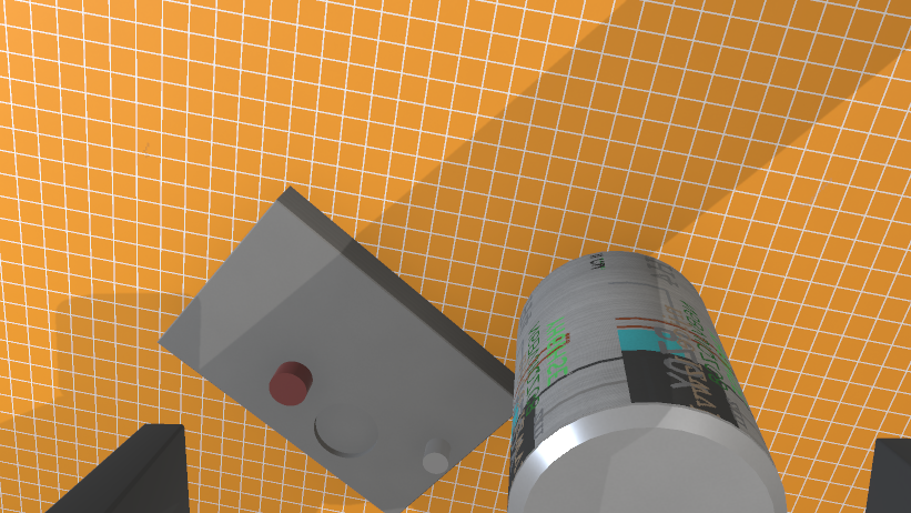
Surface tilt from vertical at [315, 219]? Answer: Around 0°.
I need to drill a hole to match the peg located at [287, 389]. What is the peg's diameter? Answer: Around 15 millimeters.
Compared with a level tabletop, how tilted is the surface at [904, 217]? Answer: Around 0°.
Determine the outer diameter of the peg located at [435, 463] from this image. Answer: Around 10 millimeters.
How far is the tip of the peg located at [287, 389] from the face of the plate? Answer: Around 9 millimeters.
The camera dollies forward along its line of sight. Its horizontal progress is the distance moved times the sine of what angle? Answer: Around 23°.
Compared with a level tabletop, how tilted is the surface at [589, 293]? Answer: Around 90°.
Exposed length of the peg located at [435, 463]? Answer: Around 10 millimeters.
